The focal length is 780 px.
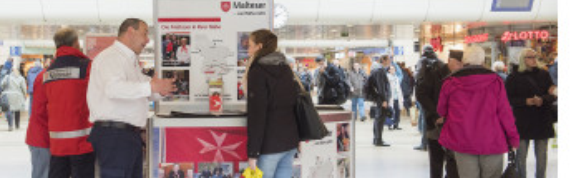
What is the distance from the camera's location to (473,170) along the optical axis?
527cm

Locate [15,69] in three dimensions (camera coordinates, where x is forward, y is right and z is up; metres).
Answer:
(15.30, -5.44, 0.40)

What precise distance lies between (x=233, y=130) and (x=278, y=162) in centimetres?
41

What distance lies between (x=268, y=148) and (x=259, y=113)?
196 mm

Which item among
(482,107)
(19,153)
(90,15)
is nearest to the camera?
(482,107)

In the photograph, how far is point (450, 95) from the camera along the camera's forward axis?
17.3 feet

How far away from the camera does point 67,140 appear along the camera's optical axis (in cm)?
452

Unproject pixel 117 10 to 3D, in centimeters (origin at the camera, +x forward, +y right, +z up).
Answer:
(1756, -385, 179)

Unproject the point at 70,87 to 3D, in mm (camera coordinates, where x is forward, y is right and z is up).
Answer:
(4555, -1282, 10)

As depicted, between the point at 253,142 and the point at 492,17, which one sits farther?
the point at 492,17

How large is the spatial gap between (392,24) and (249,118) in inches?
619

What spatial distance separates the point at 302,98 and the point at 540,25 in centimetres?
1975

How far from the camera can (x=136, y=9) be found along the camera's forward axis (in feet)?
57.9

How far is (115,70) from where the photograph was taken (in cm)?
409

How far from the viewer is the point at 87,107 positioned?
4.62 meters

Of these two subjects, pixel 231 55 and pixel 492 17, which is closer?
pixel 231 55

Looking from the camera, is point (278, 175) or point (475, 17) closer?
point (278, 175)

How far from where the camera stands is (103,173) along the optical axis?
4118 millimetres

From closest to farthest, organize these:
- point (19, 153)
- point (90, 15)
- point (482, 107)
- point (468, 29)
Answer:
point (482, 107) → point (19, 153) → point (90, 15) → point (468, 29)

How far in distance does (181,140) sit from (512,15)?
51.8 ft

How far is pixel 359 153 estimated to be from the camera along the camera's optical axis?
11.0m

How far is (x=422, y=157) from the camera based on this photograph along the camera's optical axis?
34.7 ft

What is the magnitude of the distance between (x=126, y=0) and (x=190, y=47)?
12.6 m
